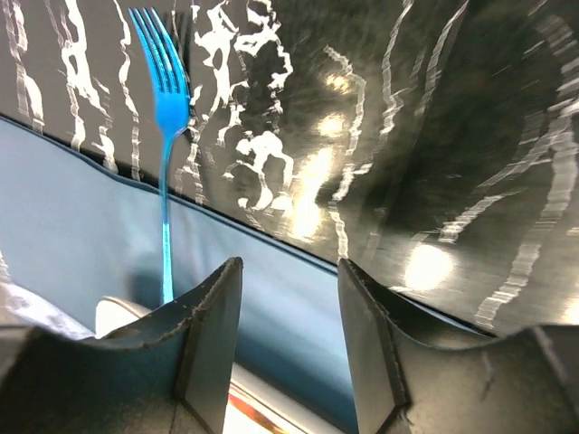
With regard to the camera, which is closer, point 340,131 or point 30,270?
point 340,131

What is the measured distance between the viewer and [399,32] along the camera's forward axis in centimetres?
12.7

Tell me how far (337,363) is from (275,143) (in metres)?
0.13

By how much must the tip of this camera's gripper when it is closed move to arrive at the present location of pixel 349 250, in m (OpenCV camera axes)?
(0.029, -0.005, 0.024)

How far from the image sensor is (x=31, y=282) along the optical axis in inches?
13.99

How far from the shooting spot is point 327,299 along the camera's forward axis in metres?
0.19

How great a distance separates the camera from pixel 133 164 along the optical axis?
21.9cm

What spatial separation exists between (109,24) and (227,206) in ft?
0.37

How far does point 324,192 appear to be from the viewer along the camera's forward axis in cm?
16.7

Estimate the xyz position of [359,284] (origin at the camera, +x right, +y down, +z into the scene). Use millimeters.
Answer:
(21, 20, 113)

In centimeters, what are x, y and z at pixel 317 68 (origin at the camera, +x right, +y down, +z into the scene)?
(1.0, -6.3, 14.5)

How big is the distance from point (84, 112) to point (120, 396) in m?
0.22

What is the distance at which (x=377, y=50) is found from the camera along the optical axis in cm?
13.3

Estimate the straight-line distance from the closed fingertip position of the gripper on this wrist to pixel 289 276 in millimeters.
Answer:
47

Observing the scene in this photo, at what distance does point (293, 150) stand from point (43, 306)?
351 millimetres

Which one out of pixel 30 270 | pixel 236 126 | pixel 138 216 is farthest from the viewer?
pixel 30 270

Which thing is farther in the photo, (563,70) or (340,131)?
(340,131)

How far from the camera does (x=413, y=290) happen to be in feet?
0.55

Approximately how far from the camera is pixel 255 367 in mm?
242

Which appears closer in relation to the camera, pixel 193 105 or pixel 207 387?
pixel 207 387

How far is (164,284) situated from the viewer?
24.1cm

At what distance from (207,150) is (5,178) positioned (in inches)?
8.76

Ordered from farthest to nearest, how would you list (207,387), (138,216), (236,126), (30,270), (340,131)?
(30,270), (138,216), (236,126), (340,131), (207,387)

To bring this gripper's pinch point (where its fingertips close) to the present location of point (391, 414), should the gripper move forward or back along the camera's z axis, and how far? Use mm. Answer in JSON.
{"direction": "back", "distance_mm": 76}

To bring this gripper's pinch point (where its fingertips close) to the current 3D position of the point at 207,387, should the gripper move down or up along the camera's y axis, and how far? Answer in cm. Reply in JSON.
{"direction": "down", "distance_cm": 2.4}

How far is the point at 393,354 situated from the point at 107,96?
0.695ft

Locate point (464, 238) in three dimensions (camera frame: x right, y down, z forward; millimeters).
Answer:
(71, 7, 146)
